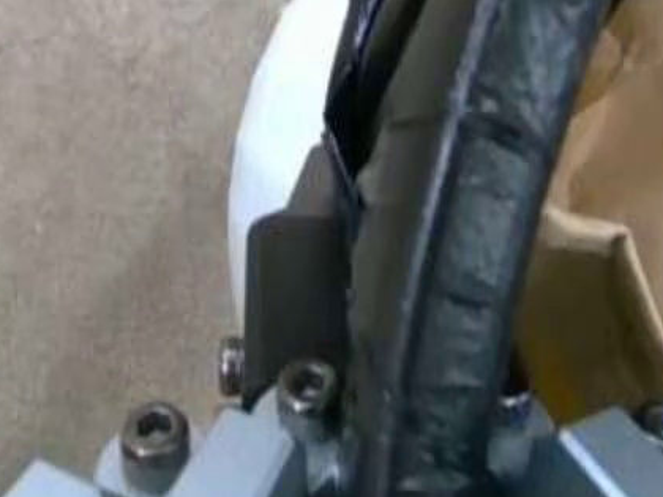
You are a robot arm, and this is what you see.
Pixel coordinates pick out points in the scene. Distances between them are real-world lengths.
Between the point at (644, 111) and the point at (204, 177), the distance is 37.7 cm.
The point at (644, 111) is at a depth of 14.1 cm.
Out of the point at (308, 229) and the point at (54, 295), closest to the camera is the point at (308, 229).
The z-distance from the camera to the point at (43, 112) is 45.3 cm.
